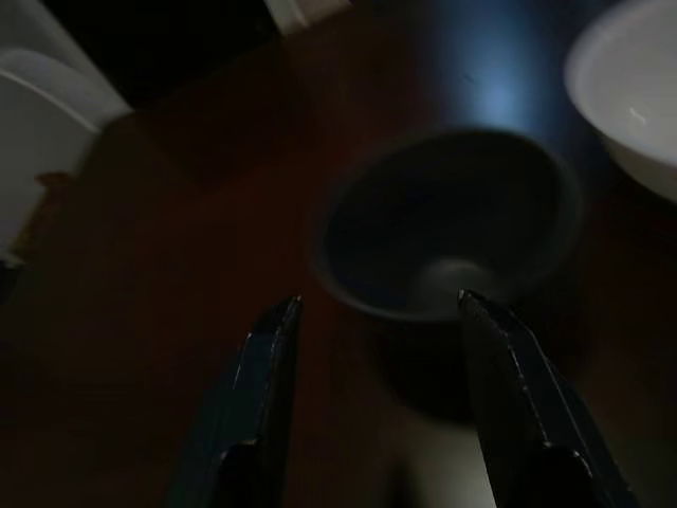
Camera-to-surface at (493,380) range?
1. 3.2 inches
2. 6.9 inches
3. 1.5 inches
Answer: 1
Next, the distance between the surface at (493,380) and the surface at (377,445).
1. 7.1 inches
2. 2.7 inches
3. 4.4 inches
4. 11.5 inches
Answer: 3
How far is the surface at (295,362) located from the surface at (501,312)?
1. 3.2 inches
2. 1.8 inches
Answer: 2
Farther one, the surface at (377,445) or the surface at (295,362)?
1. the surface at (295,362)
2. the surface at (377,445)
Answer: 2
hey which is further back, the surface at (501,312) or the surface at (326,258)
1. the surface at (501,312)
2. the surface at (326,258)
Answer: 2
